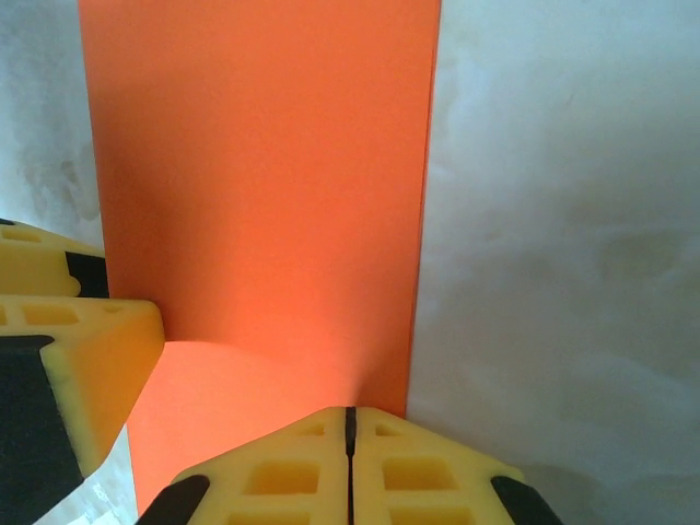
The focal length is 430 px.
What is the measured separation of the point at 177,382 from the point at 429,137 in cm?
10.3

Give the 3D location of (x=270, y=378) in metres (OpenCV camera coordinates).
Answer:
(-0.020, 0.028, 0.107)

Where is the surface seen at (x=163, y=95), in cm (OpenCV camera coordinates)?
(-4.7, -4.3, 10.7)

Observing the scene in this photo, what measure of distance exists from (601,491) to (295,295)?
0.066 metres

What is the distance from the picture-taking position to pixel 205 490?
0.199 feet

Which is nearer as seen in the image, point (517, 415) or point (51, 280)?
point (517, 415)

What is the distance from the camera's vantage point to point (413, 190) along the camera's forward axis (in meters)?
0.076

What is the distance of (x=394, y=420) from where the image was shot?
8.2cm

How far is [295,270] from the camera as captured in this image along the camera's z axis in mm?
95

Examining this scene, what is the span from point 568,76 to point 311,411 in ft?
0.275

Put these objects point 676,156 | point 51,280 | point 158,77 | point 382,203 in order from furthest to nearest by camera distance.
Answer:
point 51,280
point 158,77
point 382,203
point 676,156

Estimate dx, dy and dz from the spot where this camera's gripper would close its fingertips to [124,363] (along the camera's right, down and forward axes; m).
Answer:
(-0.055, -0.012, 0.009)

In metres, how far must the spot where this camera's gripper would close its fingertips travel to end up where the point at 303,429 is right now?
0.017

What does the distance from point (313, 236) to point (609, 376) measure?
0.191 ft

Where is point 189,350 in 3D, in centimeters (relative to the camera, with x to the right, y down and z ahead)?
(-4.6, 2.4, 12.2)

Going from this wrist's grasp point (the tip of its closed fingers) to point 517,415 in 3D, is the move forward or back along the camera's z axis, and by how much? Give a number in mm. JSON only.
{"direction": "back", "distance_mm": 20}

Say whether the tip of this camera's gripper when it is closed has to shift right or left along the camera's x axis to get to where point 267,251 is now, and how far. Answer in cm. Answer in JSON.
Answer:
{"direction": "left", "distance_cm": 1.9}

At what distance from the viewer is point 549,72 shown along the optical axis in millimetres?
60

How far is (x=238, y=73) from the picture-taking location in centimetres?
9.2

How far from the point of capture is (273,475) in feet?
0.235

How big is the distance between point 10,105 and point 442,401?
0.643 ft

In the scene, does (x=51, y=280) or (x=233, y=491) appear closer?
(x=233, y=491)

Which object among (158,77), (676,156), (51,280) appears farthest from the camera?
(51,280)

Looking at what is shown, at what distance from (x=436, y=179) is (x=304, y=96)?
0.105 feet

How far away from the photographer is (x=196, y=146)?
4.11 inches

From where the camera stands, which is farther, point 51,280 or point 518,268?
point 51,280

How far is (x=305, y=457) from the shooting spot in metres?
0.070
